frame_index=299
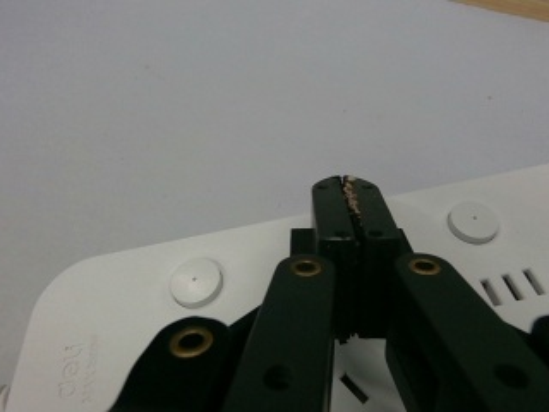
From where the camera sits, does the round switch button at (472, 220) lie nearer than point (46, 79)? Yes.
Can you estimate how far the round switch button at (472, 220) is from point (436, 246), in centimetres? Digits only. 1.5
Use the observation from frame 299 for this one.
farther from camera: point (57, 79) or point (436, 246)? point (57, 79)
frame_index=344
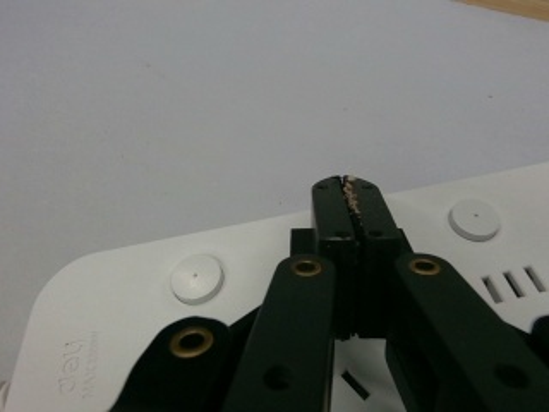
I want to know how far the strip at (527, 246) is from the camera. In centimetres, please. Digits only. 10.2
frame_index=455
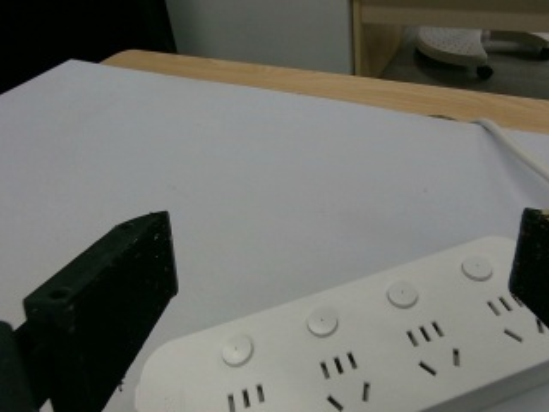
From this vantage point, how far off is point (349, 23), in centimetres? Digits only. 134.0
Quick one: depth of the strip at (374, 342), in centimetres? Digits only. 16.7
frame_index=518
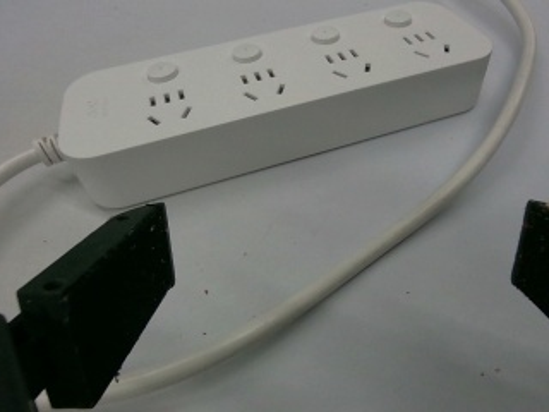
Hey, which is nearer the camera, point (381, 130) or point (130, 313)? point (130, 313)
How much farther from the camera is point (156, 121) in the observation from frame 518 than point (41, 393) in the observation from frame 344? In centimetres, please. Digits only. 6.9
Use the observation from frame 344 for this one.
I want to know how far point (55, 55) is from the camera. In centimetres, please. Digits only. 28.6
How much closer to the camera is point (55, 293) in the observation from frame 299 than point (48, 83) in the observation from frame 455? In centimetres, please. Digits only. 48.8
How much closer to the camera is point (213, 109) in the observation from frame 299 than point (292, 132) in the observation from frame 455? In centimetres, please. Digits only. 15.3
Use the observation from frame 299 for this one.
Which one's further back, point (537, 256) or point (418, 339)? point (537, 256)
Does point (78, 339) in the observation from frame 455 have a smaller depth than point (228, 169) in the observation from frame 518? Yes.
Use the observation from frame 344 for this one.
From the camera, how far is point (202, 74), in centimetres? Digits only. 24.7
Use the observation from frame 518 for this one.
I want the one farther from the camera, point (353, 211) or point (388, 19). point (388, 19)
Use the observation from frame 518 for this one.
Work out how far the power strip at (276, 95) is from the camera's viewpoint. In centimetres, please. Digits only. 16.4
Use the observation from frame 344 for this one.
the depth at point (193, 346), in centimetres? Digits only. 6.2
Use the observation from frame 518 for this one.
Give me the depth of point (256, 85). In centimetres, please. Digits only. 17.1
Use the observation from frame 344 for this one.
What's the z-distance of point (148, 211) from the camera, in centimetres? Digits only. 17.1
